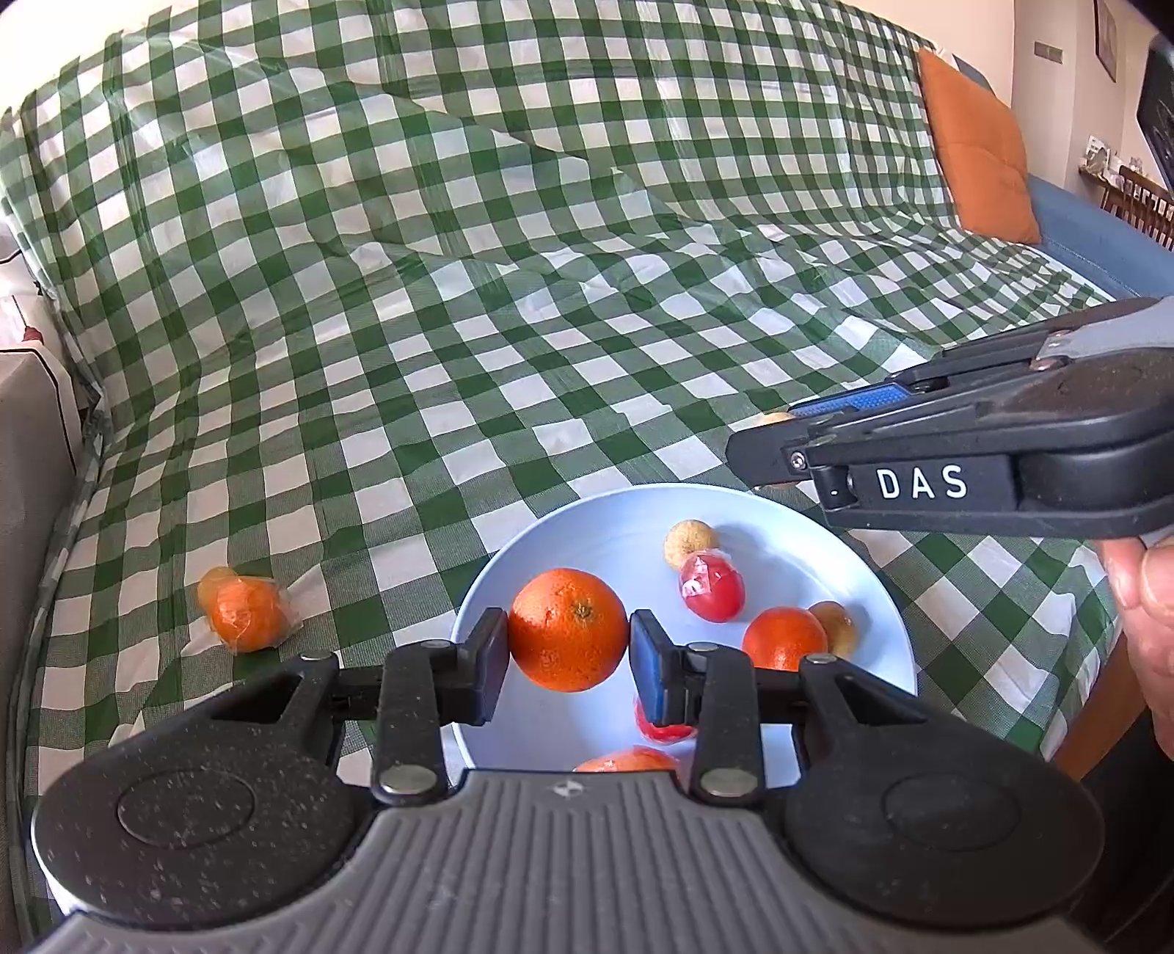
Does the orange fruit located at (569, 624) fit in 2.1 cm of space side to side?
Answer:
No.
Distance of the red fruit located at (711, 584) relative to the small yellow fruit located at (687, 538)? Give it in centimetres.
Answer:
3.3 cm.
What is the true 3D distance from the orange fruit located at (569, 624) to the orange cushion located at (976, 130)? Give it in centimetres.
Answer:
130.6 cm.
